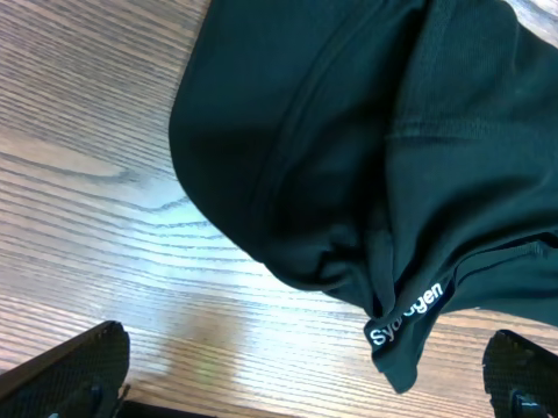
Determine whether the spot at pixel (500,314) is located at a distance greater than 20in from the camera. No
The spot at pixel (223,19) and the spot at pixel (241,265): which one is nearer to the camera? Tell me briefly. The spot at pixel (223,19), it seems.
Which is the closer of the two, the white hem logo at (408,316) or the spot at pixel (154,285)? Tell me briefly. Should be the white hem logo at (408,316).
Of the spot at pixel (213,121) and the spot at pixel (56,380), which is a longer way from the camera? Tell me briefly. My answer is the spot at pixel (213,121).
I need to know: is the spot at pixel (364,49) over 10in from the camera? No
